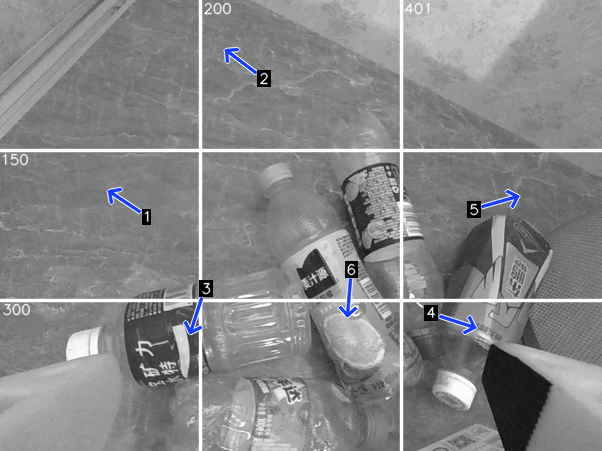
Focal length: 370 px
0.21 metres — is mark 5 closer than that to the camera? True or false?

false

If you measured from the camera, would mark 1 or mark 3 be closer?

I'd say mark 3.

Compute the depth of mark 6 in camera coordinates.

About 0.275 metres from the camera.

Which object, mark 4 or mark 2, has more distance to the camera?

Mark 2 is farther.

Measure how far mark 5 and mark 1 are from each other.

approx 0.459 metres

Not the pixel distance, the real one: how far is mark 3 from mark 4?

About 0.223 metres apart.

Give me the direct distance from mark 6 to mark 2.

The distance is about 0.327 metres.

